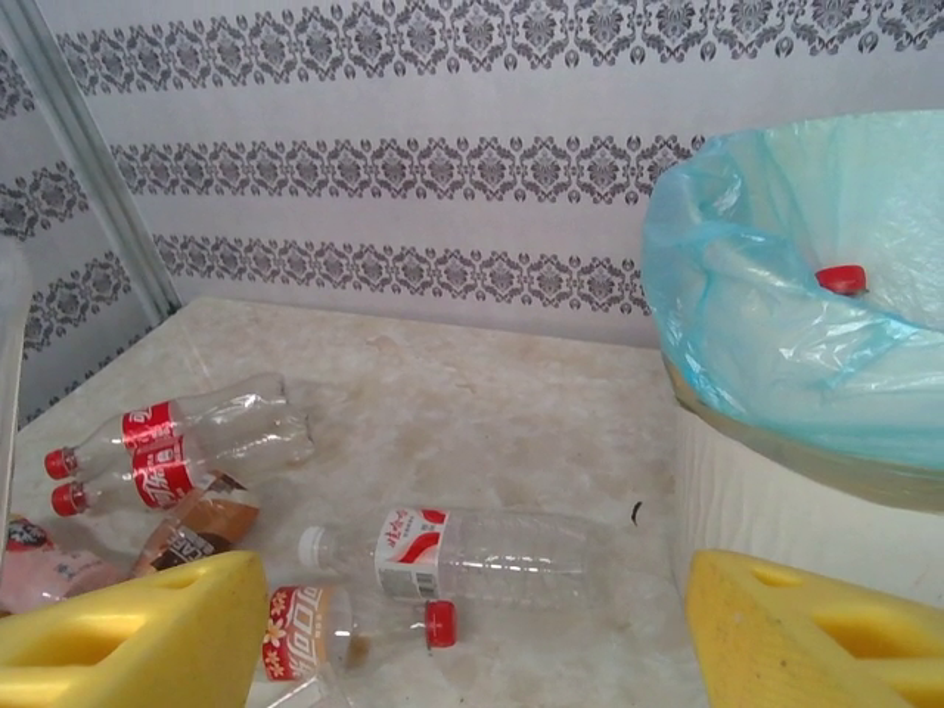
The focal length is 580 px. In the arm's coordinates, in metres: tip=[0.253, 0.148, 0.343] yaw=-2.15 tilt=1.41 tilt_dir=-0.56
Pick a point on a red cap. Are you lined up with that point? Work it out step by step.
Red cap: pixel (841, 279)
Going straight down, the gripper lands: below the image
Offset right in the image: about 0.231 m
Offset up in the image: about 0.286 m
Image right, in the arm's axes = (cos(yaw), sin(yaw)) = (cos(-2.15), sin(-2.15)) = (-0.547, -0.837)
Image up, in the arm's axes = (-sin(yaw), cos(yaw)) = (0.837, -0.547)
Move = offset right * image right + offset up * image up = 0.231 * (-0.547, -0.837) + 0.286 * (0.837, -0.547) = (0.113, -0.350) m
New position = tip + move = (0.253, 0.148) + (0.113, -0.350) = (0.366, -0.202) m
Distance to move = sqrt(0.113^2 + (-0.350)^2) = 0.368 m
Lined up (within 0.02 m)? 0.368 >= 0.02, so no
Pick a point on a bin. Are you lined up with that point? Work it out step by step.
Bin: pixel (797, 487)
Going straight down, the gripper lands: below the image
Offset right in the image: about 0.125 m
Offset up in the image: about 0.115 m
Image right, in the arm's axes = (cos(yaw), sin(yaw)) = (cos(-2.15), sin(-2.15)) = (-0.547, -0.837)
Image up, in the arm's axes = (-sin(yaw), cos(yaw)) = (0.837, -0.547)
Move = offset right * image right + offset up * image up = 0.125 * (-0.547, -0.837) + 0.115 * (0.837, -0.547) = (0.028, -0.168) m
New position = tip + move = (0.253, 0.148) + (0.028, -0.168) = (0.281, -0.020) m
Distance to move = sqrt(0.028^2 + (-0.168)^2) = 0.170 m
Lined up (within 0.02 m)? 0.170 >= 0.02, so no
